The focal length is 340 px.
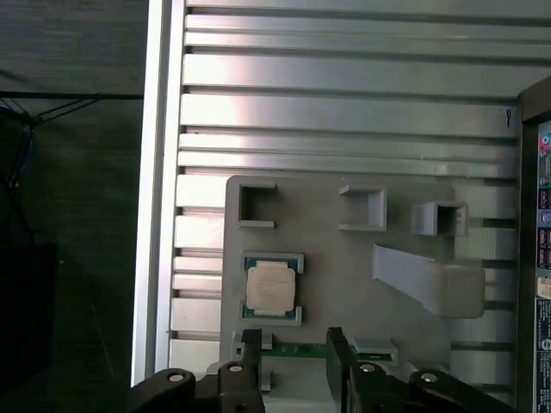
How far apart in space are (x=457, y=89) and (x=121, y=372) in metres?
1.264

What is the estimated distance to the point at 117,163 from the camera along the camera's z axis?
1175 millimetres

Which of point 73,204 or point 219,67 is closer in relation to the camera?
point 219,67

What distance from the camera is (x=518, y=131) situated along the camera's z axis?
1.044ft

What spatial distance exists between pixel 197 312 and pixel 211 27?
0.279 meters

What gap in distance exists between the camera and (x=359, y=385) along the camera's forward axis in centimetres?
10.1

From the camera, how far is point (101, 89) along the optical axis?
3.932ft

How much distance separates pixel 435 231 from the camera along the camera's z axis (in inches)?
11.05

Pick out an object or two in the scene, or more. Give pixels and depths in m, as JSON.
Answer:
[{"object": "thin green memory stick", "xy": [301, 351], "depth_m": 0.301}, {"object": "silvery square", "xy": [271, 286], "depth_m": 0.304}]

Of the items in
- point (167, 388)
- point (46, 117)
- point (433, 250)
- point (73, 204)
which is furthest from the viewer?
point (73, 204)

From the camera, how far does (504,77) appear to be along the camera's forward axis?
330 millimetres

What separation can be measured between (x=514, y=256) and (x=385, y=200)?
0.155 metres

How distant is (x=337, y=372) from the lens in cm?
12.5

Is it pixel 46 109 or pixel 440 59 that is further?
pixel 46 109

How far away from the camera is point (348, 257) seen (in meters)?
0.320

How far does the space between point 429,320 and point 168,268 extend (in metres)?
0.252

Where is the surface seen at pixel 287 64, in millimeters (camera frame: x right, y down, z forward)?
(13, -143, 332)

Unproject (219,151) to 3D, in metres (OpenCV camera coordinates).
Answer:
(-0.052, -0.057, 0.332)
